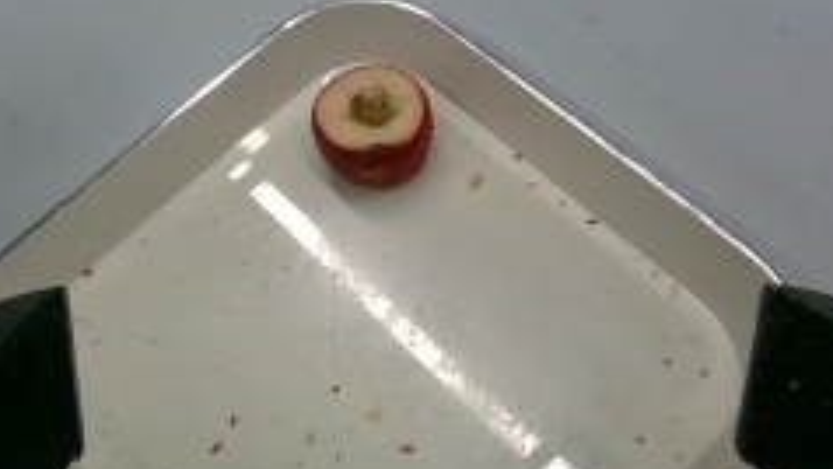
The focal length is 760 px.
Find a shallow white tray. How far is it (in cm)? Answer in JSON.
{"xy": [407, 467], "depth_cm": 16.5}
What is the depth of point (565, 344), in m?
0.169
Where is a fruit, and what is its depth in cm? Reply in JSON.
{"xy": [372, 106], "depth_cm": 18.7}
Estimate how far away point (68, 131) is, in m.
0.224
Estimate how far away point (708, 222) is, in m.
0.158
